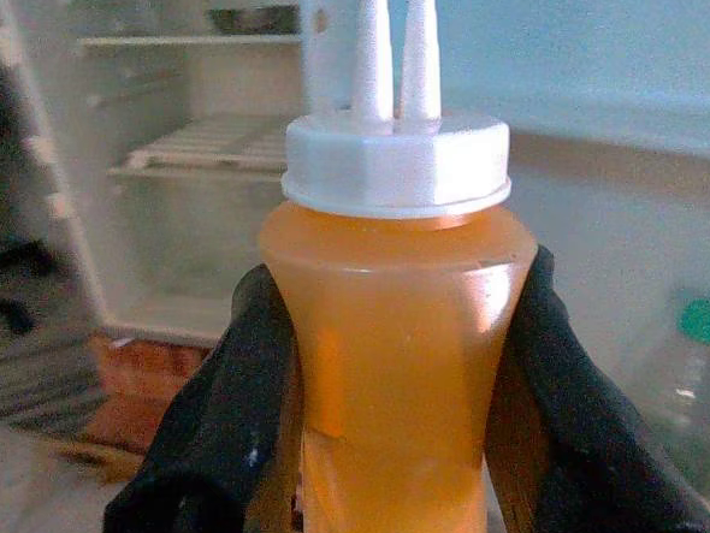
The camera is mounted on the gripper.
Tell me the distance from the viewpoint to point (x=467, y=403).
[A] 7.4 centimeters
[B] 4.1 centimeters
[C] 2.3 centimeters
A
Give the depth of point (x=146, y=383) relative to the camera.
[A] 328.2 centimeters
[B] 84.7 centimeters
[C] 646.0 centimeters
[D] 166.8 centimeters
B
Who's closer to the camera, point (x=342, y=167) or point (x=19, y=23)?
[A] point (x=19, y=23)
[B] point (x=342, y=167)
B
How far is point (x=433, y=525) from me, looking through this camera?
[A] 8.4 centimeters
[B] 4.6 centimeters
A
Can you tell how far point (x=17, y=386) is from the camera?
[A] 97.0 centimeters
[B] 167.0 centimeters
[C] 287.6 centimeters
A
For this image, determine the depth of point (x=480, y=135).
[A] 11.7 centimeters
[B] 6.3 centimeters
B
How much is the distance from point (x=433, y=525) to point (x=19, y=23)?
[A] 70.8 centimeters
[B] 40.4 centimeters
A
